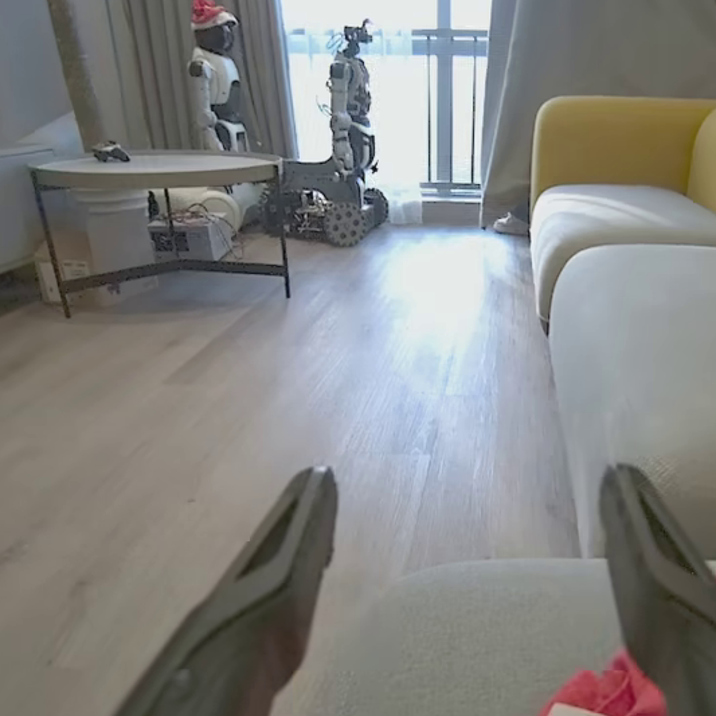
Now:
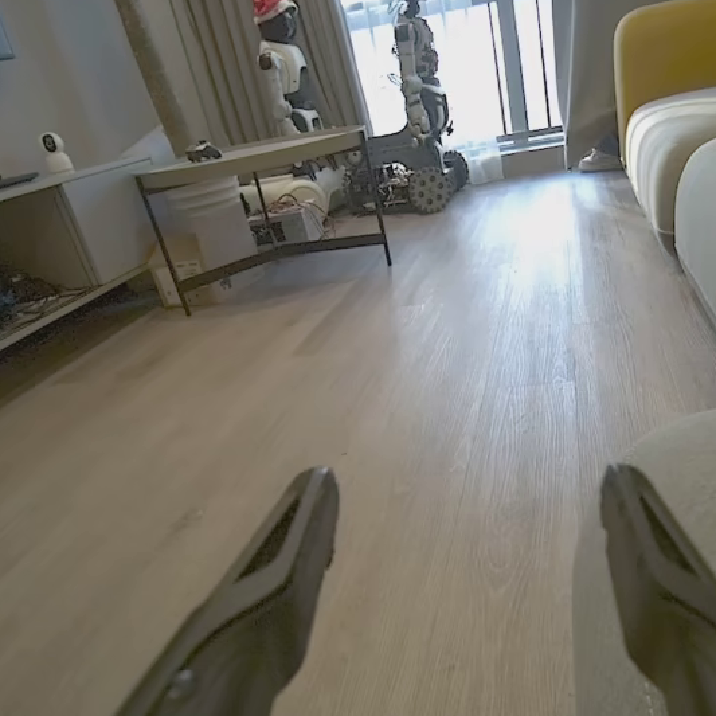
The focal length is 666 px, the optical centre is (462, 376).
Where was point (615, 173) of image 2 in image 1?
[524, 241]
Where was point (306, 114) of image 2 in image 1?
[232, 127]
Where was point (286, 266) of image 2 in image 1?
[183, 280]
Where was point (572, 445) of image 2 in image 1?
[411, 522]
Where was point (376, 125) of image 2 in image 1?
[302, 150]
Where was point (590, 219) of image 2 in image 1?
[490, 285]
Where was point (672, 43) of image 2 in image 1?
[587, 133]
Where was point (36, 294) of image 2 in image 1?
out of view
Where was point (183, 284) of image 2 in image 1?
[66, 284]
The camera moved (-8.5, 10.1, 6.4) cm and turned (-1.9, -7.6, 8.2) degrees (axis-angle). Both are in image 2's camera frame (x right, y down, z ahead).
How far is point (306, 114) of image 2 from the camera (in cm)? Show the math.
In image 1: (232, 127)
Lens distortion: small
Corrected for the turn = (232, 127) rotated by (1.9, 7.6, -8.2) degrees = (291, 140)
Shift in y = 140 - 114 = 26 px
Pixels from centre = 140 - 376 = -236 px
Depth = (focal length * move down - pixels from centre * move ahead) / shift = (666 * 10.1 - (-236) * 6.4) / 26 = (6726.6 - (-1510.4)) / 26 = 8237 / 26 = 316.8 cm
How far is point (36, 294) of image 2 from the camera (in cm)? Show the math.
In image 1: out of view, so can't triangulate
Depth by eye ~ 197.6 cm
